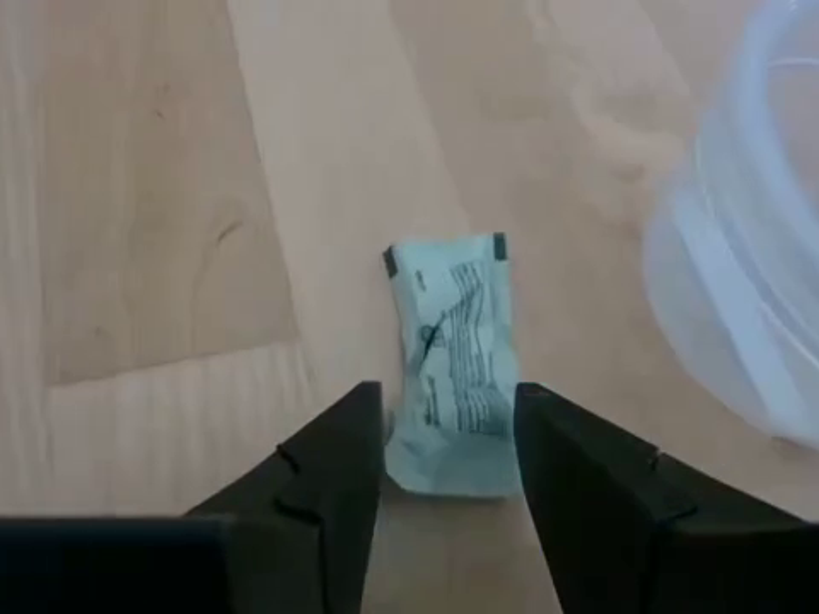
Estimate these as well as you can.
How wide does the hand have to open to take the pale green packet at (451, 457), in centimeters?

2.4 centimeters

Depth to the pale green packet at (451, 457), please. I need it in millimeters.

107 millimeters

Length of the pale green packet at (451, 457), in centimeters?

5.3 centimeters

